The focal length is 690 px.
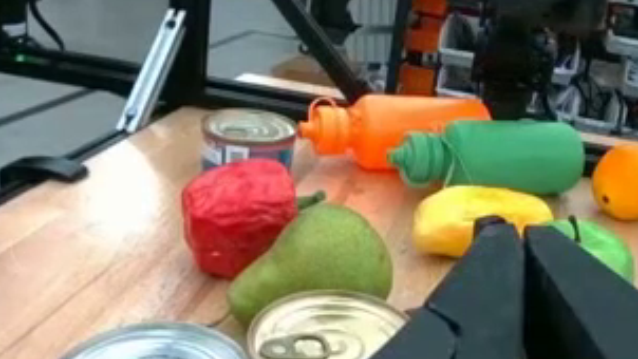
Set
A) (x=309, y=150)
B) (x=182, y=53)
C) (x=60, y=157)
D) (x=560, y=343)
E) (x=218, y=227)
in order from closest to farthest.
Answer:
1. (x=560, y=343)
2. (x=218, y=227)
3. (x=60, y=157)
4. (x=309, y=150)
5. (x=182, y=53)

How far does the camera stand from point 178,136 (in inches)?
28.76

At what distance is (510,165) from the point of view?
0.609m

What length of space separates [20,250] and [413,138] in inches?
12.69

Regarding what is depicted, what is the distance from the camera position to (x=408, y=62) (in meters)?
2.873

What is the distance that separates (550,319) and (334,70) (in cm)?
70.2

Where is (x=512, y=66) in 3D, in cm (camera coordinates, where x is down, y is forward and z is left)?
(-11.5, 67.1, -19.7)

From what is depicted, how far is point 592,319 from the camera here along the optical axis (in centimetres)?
6.9

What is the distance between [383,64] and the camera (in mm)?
2932

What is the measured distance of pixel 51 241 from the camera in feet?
1.688

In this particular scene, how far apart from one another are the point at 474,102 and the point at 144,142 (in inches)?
12.88

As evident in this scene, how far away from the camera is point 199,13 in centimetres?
78.7

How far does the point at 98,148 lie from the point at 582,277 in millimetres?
643

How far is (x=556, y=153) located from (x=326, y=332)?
350 millimetres

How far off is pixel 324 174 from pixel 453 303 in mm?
592

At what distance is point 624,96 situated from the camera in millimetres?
2171

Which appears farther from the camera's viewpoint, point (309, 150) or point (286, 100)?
point (286, 100)

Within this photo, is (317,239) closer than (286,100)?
Yes

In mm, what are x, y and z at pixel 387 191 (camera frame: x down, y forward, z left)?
(11, 641, -66)

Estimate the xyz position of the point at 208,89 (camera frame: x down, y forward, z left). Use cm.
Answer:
(-10.6, 83.2, 12.5)

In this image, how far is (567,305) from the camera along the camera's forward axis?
0.242 feet

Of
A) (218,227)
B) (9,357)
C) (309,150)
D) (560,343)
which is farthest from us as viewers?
(309,150)

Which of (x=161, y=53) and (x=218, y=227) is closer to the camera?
(x=218, y=227)
